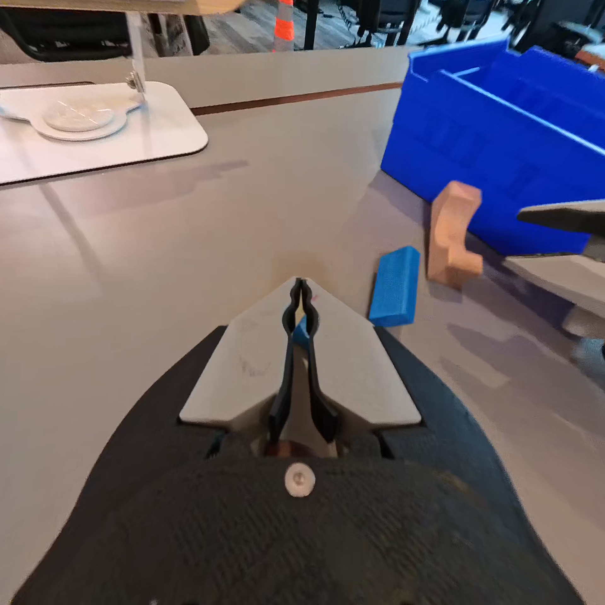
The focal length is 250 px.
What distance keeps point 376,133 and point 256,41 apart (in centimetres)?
336.6

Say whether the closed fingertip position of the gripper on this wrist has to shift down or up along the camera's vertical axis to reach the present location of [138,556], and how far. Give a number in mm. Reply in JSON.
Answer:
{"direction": "down", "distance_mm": 55}

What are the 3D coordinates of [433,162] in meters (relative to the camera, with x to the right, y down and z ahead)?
(0.134, -0.143, 0.260)

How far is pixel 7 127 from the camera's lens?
0.825 ft

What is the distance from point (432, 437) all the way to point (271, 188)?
0.861 feet

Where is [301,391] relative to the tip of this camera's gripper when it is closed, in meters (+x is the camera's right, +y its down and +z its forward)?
(0.000, 0.072, 0.012)

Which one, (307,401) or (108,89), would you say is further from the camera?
(108,89)

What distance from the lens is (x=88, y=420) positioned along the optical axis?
14.1cm

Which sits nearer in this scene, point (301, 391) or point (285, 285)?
point (285, 285)

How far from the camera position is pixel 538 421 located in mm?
176

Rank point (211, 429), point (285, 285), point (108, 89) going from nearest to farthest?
point (211, 429) → point (285, 285) → point (108, 89)

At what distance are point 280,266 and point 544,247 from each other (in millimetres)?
236

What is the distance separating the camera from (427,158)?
0.859 ft

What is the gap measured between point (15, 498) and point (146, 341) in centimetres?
8.9

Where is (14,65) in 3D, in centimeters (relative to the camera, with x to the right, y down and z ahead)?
(-36.2, -29.8, 31.9)

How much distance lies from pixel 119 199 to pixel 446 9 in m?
4.003

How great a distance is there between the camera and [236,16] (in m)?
2.917

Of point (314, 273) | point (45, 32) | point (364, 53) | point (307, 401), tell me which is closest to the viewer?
point (307, 401)

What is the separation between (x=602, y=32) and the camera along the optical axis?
5.038ft

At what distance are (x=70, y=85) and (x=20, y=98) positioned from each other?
0.203 feet

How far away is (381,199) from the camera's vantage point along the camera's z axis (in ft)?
0.924

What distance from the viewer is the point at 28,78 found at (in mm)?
307

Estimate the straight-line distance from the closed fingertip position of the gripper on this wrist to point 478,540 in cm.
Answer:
12.6

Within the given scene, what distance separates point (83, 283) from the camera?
0.183 meters

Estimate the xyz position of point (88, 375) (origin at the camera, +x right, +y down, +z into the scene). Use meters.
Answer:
(-0.129, 0.044, 0.153)

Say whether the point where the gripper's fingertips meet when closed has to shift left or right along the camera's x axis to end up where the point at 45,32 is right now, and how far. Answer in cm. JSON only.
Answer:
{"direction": "left", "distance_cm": 113.2}

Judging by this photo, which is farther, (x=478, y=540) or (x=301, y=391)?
(x=301, y=391)
